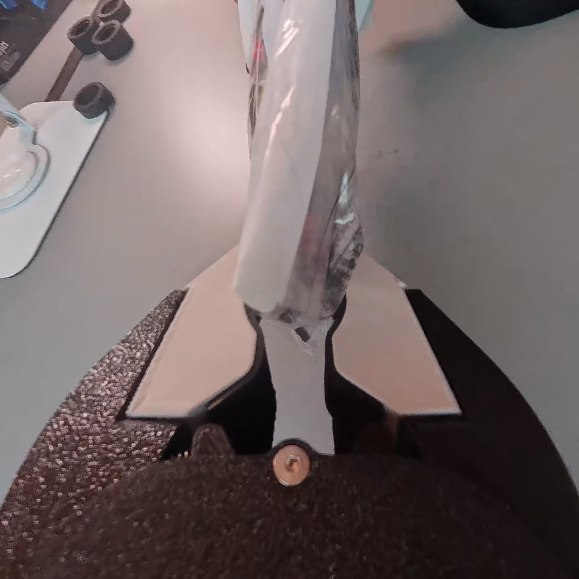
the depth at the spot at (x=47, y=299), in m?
Around 0.308m

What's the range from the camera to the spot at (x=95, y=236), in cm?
Around 31.2cm

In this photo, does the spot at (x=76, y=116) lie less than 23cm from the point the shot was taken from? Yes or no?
No

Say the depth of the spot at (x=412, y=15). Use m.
Around 0.263m

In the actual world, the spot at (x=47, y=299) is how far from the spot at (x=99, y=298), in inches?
Around 2.4in

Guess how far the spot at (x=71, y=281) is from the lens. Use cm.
Around 30.5cm

